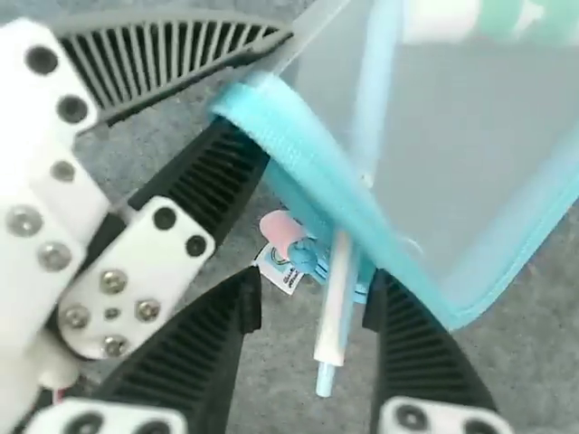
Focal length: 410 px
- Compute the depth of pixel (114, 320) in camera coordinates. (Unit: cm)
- 11.3 cm
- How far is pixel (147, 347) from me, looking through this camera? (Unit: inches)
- 3.7 in
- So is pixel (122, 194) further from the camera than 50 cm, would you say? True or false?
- false
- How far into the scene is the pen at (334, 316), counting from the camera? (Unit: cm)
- 13.9 cm
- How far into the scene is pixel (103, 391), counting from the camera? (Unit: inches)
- 3.1 in
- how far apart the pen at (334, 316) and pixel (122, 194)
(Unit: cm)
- 13.9 cm
